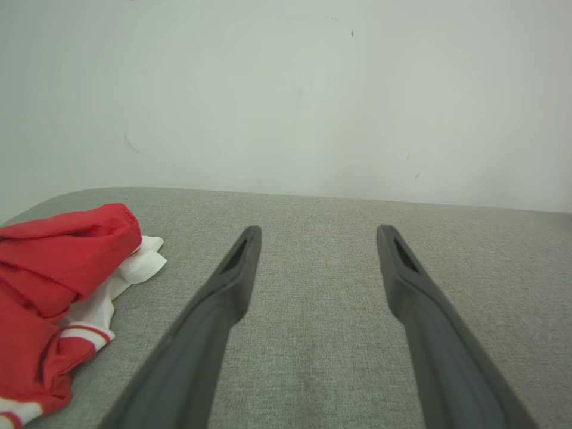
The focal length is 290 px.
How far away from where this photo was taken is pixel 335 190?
57.2 cm

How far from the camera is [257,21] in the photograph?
45.0cm

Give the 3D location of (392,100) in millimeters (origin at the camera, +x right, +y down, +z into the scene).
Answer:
(189, -204, 498)

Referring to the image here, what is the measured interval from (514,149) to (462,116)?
14.4 centimetres

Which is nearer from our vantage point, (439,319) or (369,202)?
(439,319)

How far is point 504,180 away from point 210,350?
2.293 feet

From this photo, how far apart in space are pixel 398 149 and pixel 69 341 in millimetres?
535

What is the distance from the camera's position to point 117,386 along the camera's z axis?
169 millimetres

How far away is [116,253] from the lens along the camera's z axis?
0.202 meters

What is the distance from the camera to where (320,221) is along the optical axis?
0.334 meters

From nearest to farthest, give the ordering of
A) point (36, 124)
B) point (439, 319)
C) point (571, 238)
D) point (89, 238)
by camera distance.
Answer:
point (439, 319), point (89, 238), point (571, 238), point (36, 124)

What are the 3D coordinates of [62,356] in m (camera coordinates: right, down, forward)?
(-0.119, 0.076, 0.162)

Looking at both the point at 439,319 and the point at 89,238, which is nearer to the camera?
the point at 439,319

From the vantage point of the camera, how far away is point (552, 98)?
1.613 ft

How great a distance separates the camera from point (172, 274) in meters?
0.246

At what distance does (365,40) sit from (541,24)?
1.052 ft

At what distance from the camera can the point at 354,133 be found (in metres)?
0.524

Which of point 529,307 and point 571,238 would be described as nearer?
point 529,307

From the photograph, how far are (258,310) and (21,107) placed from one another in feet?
1.898

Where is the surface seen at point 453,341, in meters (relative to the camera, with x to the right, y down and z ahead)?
(0.036, 0.027, 0.059)

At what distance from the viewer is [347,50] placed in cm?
46.5

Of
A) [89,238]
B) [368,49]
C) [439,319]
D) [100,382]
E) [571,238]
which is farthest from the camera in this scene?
[368,49]

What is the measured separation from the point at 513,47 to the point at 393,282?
61.5 centimetres
